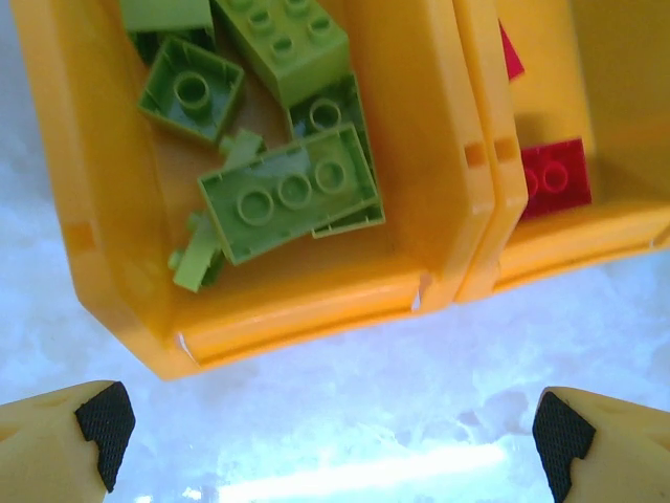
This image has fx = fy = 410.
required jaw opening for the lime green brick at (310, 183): 3.2 cm.
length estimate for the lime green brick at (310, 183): 6.1 cm.
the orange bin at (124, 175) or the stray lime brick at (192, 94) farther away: The stray lime brick.
